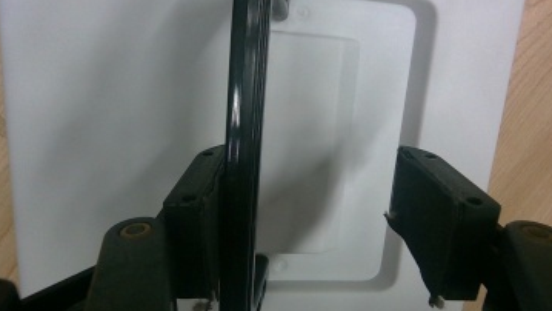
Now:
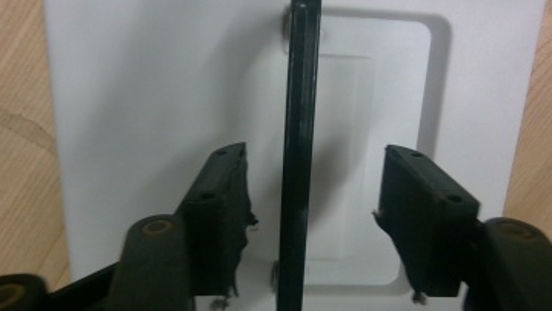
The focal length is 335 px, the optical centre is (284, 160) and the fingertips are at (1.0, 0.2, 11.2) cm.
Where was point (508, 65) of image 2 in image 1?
[490, 54]
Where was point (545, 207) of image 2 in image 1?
[521, 201]
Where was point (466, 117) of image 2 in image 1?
[450, 108]
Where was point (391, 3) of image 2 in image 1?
out of view
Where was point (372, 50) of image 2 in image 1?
[357, 31]
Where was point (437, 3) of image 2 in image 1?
out of view
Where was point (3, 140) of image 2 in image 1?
out of view
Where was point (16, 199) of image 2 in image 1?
out of view
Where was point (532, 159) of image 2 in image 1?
[510, 152]
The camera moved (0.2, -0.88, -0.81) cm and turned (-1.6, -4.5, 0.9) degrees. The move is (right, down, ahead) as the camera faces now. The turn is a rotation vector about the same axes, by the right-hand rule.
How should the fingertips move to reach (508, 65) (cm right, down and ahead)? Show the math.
Same point in image 1: (490, 54)
Lens distortion: small
With the camera's turn undone = (490, 54) rotated by (1.6, 4.5, -0.9) degrees = (529, 34)
Disparity in y = 34 - 65 = -31 px
Pixels from centre = 34 - 160 = -126 px
Depth = (focal length * move down - pixels from centre * move ahead) / disparity = (335 * (-0.88) - (-126) * (-0.81)) / (-31) = (-294.8 - 102.06) / (-31) = -396.86 / (-31) = 12.8 cm
Right of the camera = (x - centre x) * depth / focal length = (508 - 284) * 12.8 / 335 = 8.6 cm
Down from the camera = (y - centre y) * depth / focal length = (65 - 160) * 12.8 / 335 = -3.6 cm
Offset = (right, down, depth) - fingertips = (8.6, -3.6, 12.8) - (1.0, 0.2, 11.2) = (7.6, -3.8, 1.6) cm
If I closed now, would that point be between the fingertips? no
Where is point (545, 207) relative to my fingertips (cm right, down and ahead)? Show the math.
Same point in image 1: (521, 201)
Lens distortion: small
With the camera's turn undone = (521, 201) rotated by (1.6, 4.5, -0.9) degrees = (563, 190)
Disparity in x = 563 - 545 = 18 px
Pixels from centre = 563 - 284 = 279 px
Depth = (focal length * move right - pixels from centre * move ahead) / disparity = (335 * 0.2 - 279 * (-0.81)) / 18 = (67 - (-225.99)) / 18 = 292.99 / 18 = 16.3 cm
Right of the camera = (x - centre x) * depth / focal length = (545 - 284) * 16.3 / 335 = 12.7 cm
Down from the camera = (y - centre y) * depth / focal length = (207 - 160) * 16.3 / 335 = 2.3 cm
Offset = (right, down, depth) - fingertips = (12.7, 2.3, 16.3) - (1.0, 0.2, 11.2) = (11.7, 2.1, 5.1) cm
If I closed now, would that point be between the fingertips? no
